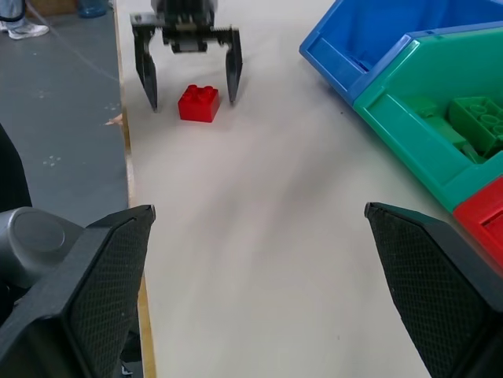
Q: In the photo, is the blue block at (360, 35) further right or further left than the rounded red block at (200, 102)?
A: right
Q: The direction from the blue block at (360, 35) to the rounded red block at (200, 102) in the image: down or up?
A: down
Q: Based on the photo, is the rounded red block at (200, 102) too wide to grip with fingers that open to 7 cm? True or false?
A: false
